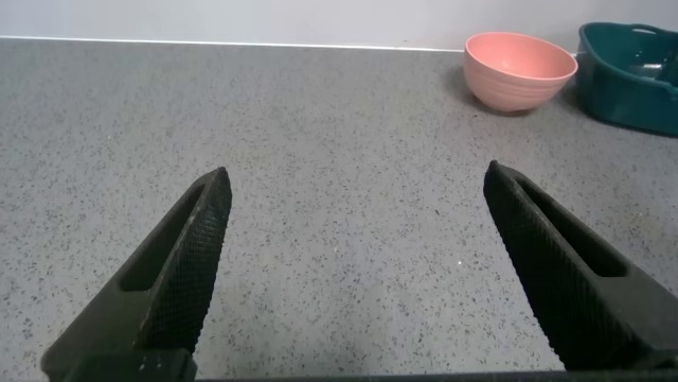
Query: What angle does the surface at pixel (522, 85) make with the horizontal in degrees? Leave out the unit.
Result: 71
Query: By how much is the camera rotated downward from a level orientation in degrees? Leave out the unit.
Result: 46
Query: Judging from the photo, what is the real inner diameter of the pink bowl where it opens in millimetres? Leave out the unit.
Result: 135
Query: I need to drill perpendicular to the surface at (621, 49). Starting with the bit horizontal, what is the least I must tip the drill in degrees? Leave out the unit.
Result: 23
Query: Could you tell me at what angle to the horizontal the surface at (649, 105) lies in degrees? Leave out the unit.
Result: 68
